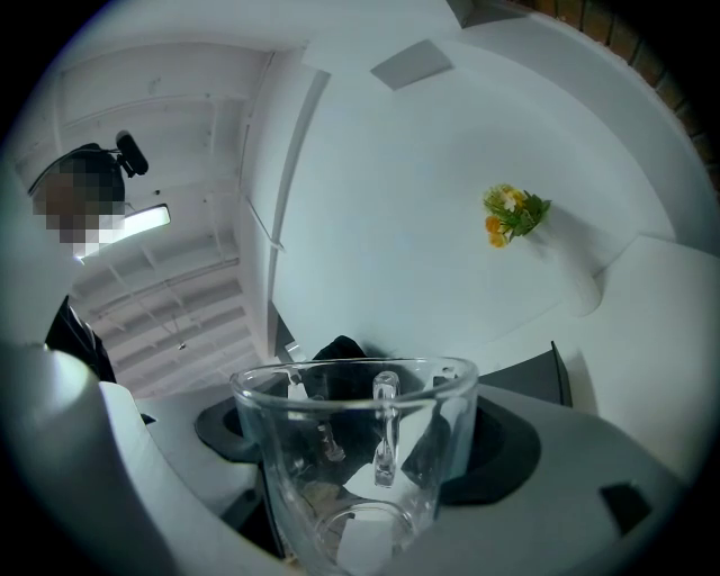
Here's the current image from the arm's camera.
Estimate the distance from the camera to pixel (419, 180).
a) 29.6 cm b) 49.2 cm
Answer: b)
Estimate the distance from the camera to pixel (213, 215).
a) 1586.8 cm b) 761.5 cm c) 365.4 cm d) 175.3 cm
Answer: d)
Estimate the distance from the camera to pixel (465, 259).
a) 139.5 cm b) 48.4 cm c) 98.0 cm d) 68.8 cm
Answer: b)
Estimate the distance from the camera to pixel (251, 155).
a) 115.6 cm b) 67.3 cm
Answer: a)
Estimate the distance from the camera to pixel (452, 142).
a) 21.6 cm b) 64.0 cm c) 12.5 cm d) 37.1 cm
Answer: d)
Estimate the distance from the camera to pixel (304, 208).
a) 96.0 cm b) 50.2 cm c) 183.6 cm
Answer: a)
what is distance of pixel (317, 207) to the camera
a) 125.2 cm b) 87.5 cm
Answer: b)
